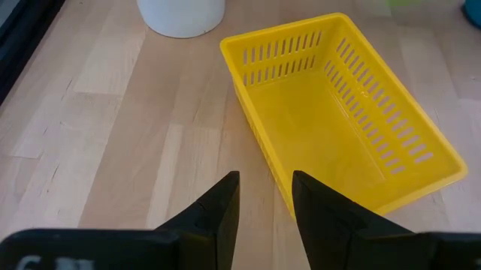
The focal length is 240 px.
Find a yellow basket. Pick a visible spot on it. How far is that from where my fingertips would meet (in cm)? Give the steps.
Where the fingertips would meet: at (265, 179), depth ≈ 11.0 cm
Yellow basket: at (343, 127), depth ≈ 22.1 cm
Ahead = object depth - fingertip depth = 22.1 - 11.0 = 11.1 cm
Right of the fingertips ≈ 8.1 cm
Down from the fingertips ≈ -2.9 cm
Distance = √(ahead² + right² + down²) = √(11.1² + 8.1² + (-2.9)²) = 14.0 cm
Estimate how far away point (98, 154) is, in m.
0.198
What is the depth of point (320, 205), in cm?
7.5
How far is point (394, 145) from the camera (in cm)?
18.8
